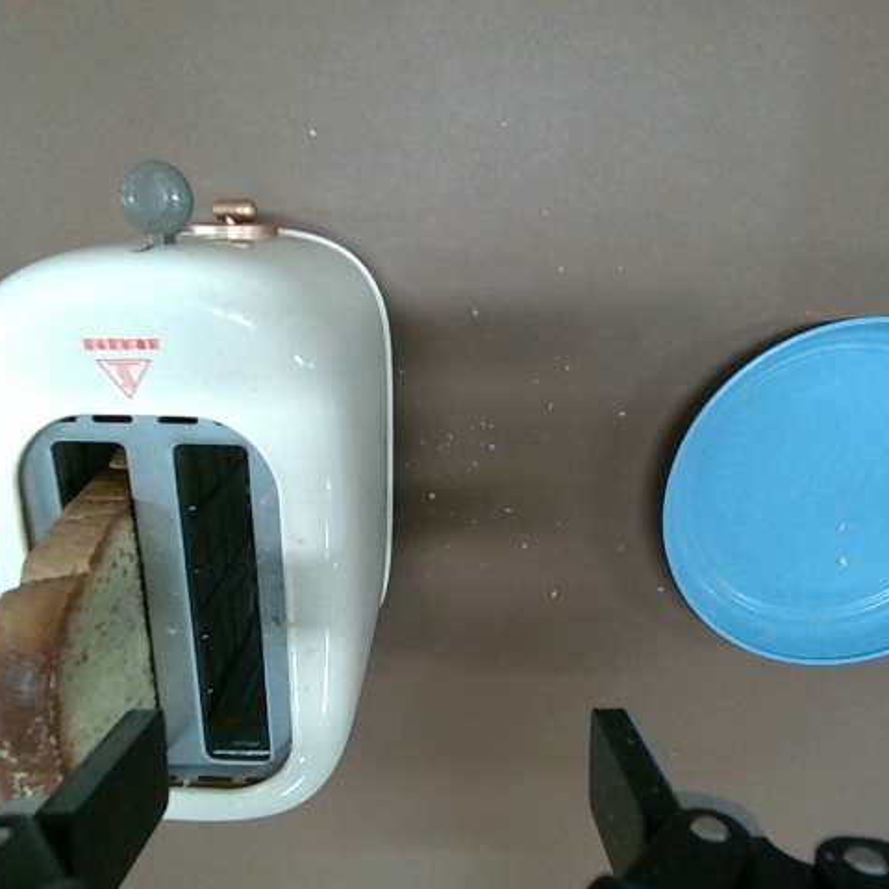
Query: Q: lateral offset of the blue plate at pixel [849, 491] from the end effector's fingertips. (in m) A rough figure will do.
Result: Laterally, the blue plate at pixel [849, 491] lies away from the gripper tips by 0.25 meters to the right.
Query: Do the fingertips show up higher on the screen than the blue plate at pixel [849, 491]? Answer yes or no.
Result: No.
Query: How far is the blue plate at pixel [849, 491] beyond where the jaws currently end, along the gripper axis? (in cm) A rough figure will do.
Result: Counting only the direction the gripper points, the blue plate at pixel [849, 491] is ahead of the jaw tips by 24 centimeters.
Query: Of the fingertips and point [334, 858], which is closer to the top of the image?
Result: The fingertips are closer to the top edge than point [334, 858].
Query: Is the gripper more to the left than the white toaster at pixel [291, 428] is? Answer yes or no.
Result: no
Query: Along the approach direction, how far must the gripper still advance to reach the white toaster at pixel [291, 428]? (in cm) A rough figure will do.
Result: Measured along the approach axis, the fingertips are short of the white toaster at pixel [291, 428] by 7 centimeters.
